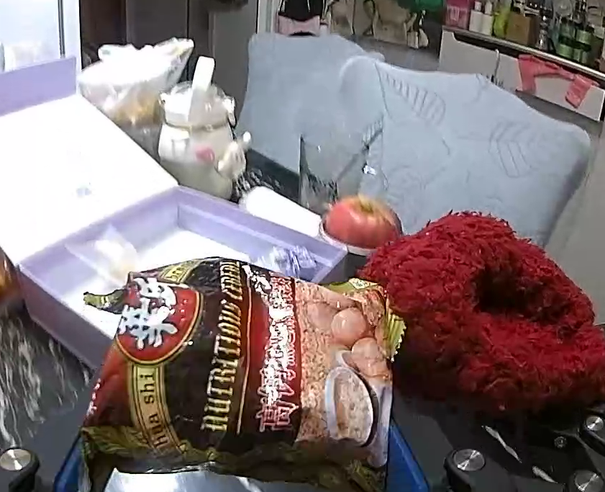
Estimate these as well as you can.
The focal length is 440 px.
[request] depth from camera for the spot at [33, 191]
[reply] 39.0 centimetres
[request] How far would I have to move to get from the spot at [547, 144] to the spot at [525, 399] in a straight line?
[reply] 56.0 centimetres
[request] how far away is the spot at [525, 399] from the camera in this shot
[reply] 11.2 centimetres
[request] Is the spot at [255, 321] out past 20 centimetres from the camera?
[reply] no
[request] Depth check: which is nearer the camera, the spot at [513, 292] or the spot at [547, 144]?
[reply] the spot at [513, 292]
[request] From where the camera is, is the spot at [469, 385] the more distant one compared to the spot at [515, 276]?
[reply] no
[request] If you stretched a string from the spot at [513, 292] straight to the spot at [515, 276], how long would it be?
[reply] 0.5 centimetres
